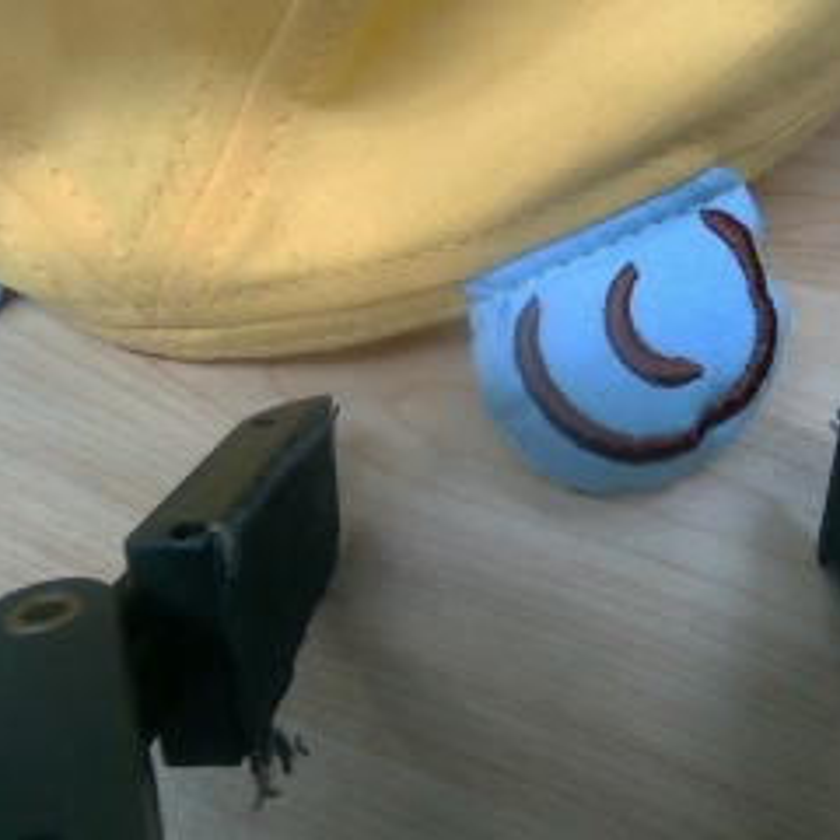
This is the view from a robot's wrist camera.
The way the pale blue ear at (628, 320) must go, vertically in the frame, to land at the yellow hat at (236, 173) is up.
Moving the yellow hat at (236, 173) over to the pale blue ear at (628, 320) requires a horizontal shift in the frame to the right.
